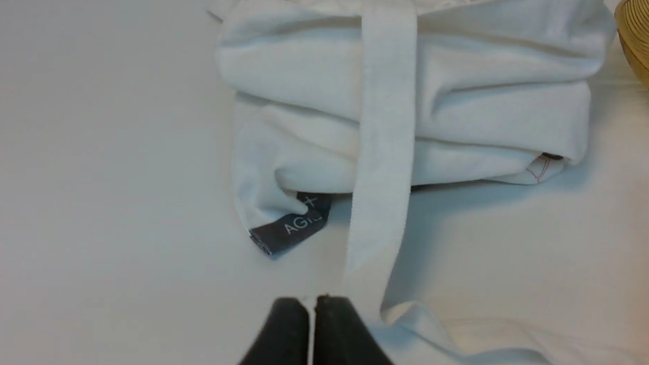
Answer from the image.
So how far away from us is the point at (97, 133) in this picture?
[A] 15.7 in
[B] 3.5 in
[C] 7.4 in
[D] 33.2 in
[A]
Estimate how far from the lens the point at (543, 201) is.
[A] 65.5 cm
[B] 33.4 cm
[B]
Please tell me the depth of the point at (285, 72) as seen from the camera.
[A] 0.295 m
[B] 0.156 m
[A]
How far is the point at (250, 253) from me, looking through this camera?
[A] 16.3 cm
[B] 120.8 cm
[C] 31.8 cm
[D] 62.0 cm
[C]
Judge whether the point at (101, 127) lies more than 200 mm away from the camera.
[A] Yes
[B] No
[A]
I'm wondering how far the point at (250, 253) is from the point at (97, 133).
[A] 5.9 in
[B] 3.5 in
[A]
